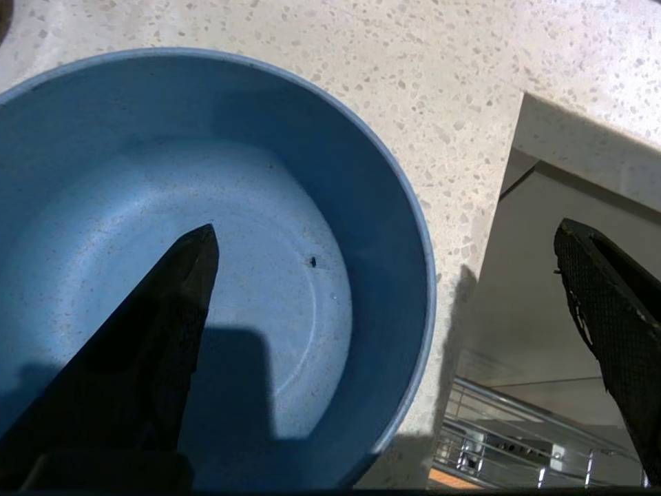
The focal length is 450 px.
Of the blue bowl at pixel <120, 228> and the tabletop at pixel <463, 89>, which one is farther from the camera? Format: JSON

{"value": "tabletop"}

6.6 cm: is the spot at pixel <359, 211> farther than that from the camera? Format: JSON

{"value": true}

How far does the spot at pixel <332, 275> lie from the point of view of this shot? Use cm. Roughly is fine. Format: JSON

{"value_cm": 16}

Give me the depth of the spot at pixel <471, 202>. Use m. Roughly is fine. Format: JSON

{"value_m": 0.18}

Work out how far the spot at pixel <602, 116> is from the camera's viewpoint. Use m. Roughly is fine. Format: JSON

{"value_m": 0.20}

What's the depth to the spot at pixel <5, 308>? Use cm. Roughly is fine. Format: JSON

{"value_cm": 14}

